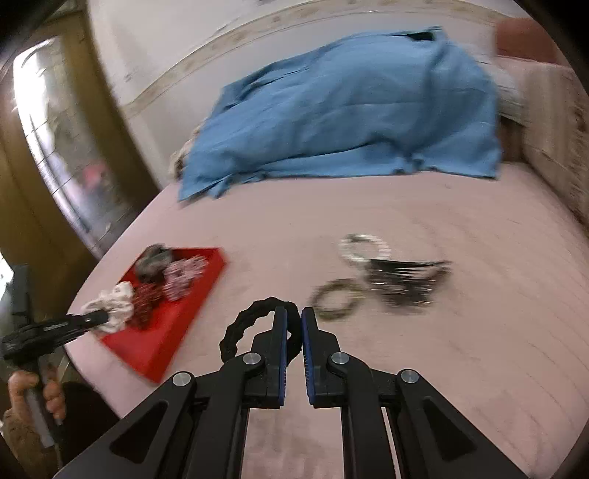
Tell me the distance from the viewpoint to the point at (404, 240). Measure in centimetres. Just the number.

30.7

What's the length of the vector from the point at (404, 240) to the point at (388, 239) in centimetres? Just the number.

2.5

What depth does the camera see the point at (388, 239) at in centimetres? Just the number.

31.8

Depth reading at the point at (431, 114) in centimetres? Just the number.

38.3

